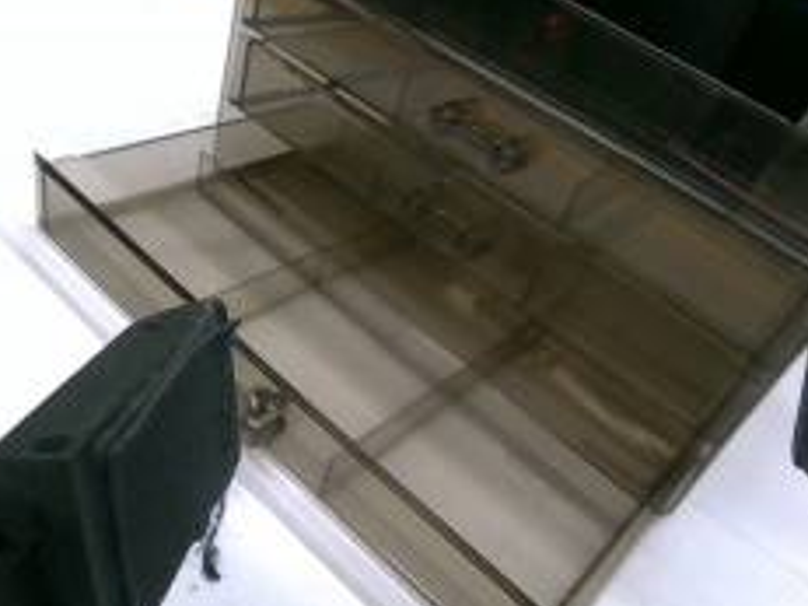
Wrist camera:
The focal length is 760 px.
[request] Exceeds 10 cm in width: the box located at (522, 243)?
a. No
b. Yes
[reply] b. Yes
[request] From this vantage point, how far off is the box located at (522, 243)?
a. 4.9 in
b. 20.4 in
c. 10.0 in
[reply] c. 10.0 in
